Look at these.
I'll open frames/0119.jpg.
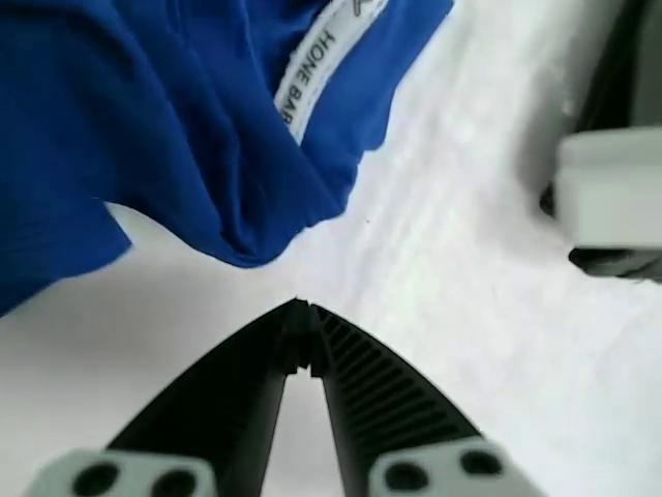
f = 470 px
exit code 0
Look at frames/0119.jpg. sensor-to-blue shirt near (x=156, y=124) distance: 9.8 cm
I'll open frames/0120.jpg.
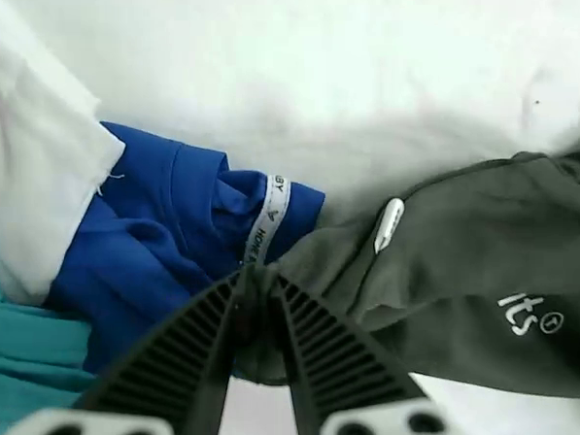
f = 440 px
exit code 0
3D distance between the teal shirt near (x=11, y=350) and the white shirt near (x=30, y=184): 6.5 cm
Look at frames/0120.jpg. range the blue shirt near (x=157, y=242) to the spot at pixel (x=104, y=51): 8.0 cm
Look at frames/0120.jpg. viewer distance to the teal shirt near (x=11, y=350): 16.9 cm
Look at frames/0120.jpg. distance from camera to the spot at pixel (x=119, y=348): 19.8 cm
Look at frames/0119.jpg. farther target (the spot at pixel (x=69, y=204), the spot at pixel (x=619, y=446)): the spot at pixel (x=619, y=446)
